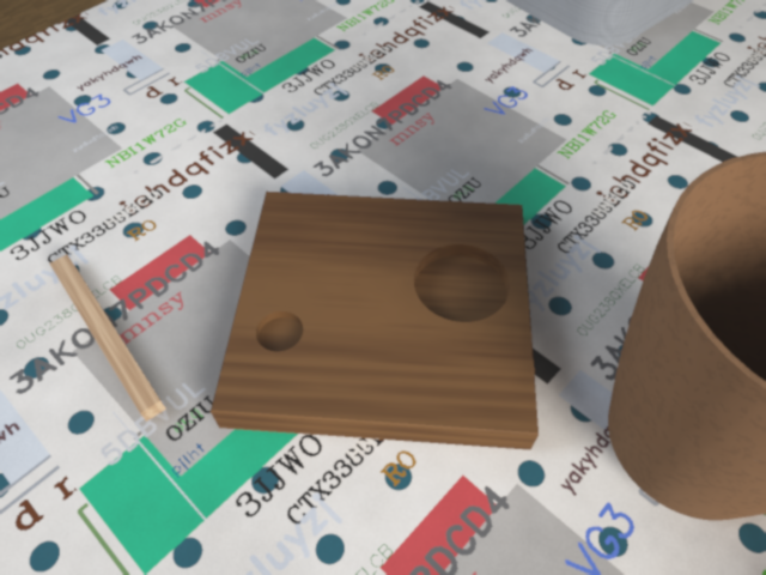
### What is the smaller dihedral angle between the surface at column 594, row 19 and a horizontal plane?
90 degrees

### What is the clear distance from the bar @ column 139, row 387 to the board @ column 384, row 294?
0.9 inches

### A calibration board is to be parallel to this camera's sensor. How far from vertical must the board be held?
55 degrees

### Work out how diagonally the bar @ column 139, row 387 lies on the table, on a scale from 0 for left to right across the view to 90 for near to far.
52 degrees

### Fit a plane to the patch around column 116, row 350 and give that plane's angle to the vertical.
90 degrees

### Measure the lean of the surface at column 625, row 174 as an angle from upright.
90 degrees

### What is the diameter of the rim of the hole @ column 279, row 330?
0.7 inches

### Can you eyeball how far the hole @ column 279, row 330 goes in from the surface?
0.2 inches

